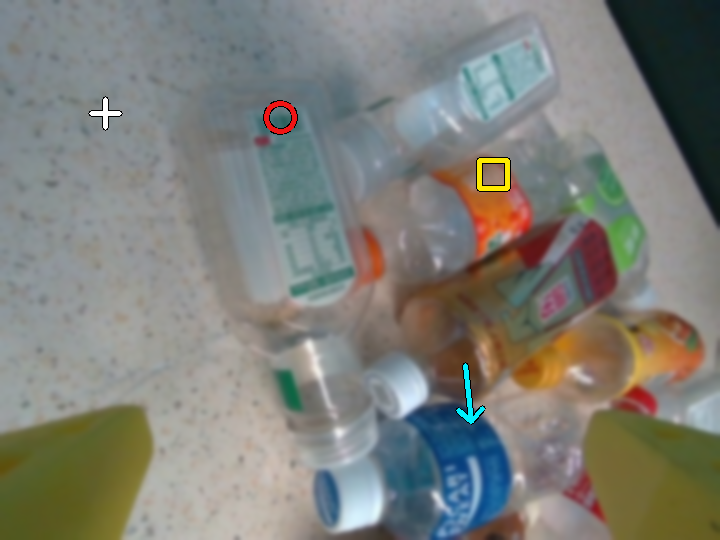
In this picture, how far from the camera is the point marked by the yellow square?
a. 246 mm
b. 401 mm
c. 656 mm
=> a
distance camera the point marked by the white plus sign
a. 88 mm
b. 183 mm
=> b
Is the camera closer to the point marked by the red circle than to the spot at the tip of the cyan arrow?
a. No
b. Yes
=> b
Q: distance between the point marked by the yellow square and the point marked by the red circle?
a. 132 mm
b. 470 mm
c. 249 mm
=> a
